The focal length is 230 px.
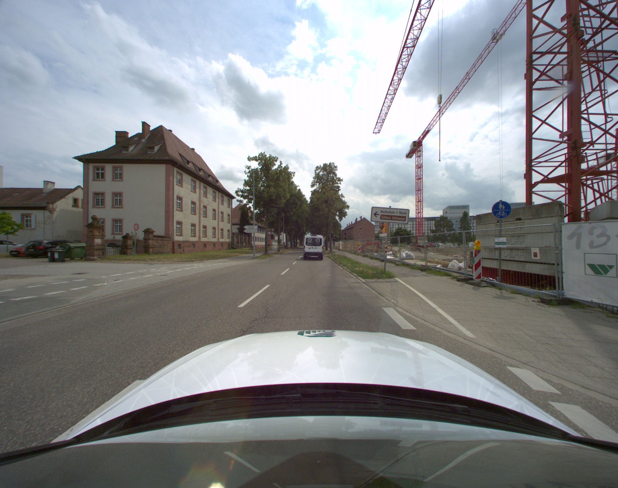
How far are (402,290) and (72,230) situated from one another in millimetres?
42473

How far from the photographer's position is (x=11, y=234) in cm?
2391

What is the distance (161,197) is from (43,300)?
26085 mm

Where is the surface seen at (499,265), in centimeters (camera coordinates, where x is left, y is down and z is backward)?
(-817, 100, -1015)

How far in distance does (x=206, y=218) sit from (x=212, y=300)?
36798 millimetres

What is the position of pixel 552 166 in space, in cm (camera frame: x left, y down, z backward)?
(-1073, -338, -1038)

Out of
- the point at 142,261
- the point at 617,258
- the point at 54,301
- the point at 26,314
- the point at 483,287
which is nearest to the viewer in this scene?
the point at 617,258

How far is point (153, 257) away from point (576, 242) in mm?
26373

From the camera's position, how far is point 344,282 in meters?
9.55

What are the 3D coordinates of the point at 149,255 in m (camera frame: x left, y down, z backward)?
(17.63, 1.38, -24.83)

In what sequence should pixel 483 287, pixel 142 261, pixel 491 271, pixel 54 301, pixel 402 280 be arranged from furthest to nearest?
pixel 142 261 > pixel 491 271 > pixel 402 280 > pixel 483 287 > pixel 54 301

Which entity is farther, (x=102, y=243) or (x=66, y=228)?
(x=66, y=228)

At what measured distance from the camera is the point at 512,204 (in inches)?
304

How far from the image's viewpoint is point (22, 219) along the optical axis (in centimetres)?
2872

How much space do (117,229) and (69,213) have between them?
7578 millimetres

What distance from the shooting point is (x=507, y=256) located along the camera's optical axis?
9.57 meters

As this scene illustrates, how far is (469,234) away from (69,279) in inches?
651

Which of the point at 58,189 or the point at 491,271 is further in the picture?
the point at 58,189

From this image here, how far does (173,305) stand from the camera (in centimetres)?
588

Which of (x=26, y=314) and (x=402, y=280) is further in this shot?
(x=402, y=280)

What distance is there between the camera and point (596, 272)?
16.7 ft

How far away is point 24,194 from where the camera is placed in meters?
31.1

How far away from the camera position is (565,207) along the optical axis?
8.91 metres
